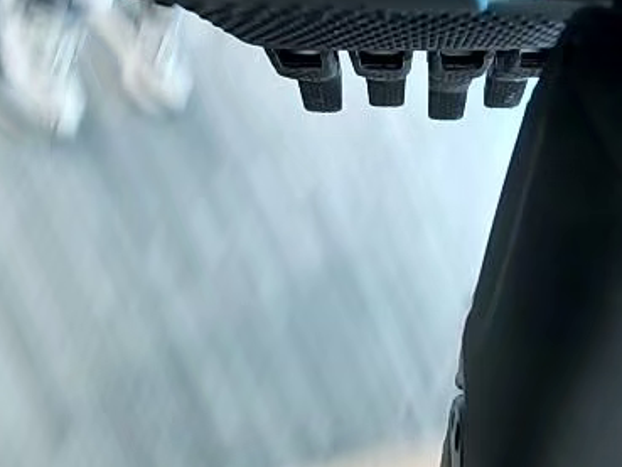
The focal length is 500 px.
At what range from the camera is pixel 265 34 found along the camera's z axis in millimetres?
90

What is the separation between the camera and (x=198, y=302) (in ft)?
3.05

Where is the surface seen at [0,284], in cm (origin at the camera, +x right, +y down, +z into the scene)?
(-39.5, 6.2, 75.6)

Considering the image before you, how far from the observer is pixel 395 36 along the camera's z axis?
0.261ft

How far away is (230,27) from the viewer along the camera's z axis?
3.25 inches

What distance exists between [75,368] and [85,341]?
3.7cm

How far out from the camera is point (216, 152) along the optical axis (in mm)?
1048

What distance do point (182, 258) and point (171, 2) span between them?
89.8 cm

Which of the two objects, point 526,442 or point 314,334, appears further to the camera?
point 314,334

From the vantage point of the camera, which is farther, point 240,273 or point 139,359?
point 240,273

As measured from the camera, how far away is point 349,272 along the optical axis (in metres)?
0.94

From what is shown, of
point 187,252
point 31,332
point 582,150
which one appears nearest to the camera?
point 582,150

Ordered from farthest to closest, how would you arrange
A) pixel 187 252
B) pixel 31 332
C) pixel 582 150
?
pixel 187 252 > pixel 31 332 > pixel 582 150

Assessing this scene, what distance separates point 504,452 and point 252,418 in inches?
36.27

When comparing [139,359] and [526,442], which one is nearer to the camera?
[526,442]

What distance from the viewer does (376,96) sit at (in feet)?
0.54

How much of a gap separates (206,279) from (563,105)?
94.3 centimetres

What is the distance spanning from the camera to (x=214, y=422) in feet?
2.87

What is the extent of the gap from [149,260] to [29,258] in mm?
162

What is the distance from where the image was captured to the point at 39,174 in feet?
2.70

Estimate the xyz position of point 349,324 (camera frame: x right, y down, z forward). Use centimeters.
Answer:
(7.5, 17.0, 96.2)

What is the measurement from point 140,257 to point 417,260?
44.4cm

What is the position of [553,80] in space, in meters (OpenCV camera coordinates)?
(0.024, -0.015, 0.045)
